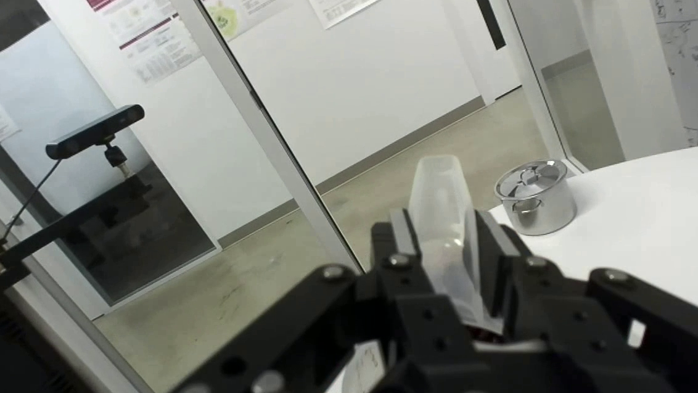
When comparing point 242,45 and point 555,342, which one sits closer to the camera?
point 555,342

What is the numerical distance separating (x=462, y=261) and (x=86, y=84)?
12.728 ft

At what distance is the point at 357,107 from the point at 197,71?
1.23m

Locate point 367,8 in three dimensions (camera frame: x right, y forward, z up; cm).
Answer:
(13.3, 329.7, 137.7)

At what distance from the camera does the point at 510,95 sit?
352.5 centimetres

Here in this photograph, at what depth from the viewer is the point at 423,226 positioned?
0.16 meters

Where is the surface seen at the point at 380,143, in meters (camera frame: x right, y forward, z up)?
(0.260, 3.698, 0.435)

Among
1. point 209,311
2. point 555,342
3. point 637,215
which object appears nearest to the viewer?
point 555,342

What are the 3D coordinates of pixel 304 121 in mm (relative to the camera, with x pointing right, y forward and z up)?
(-354, 3583, 592)

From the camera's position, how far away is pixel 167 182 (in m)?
3.71

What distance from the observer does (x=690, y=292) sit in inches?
16.62

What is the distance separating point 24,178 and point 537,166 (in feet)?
13.44

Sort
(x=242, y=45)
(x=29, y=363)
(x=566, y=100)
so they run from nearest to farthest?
1. (x=566, y=100)
2. (x=29, y=363)
3. (x=242, y=45)

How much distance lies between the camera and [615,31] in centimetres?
72.7

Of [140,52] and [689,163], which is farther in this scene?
[140,52]

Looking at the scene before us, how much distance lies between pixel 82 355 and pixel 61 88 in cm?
203.2

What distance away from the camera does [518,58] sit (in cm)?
145.7

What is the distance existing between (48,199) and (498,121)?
3445 mm

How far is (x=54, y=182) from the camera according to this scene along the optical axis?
3.48 m

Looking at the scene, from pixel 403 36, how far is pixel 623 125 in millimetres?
2737

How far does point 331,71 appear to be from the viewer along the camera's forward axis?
344.7cm

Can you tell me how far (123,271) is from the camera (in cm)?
393.8

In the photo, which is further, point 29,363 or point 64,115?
point 64,115
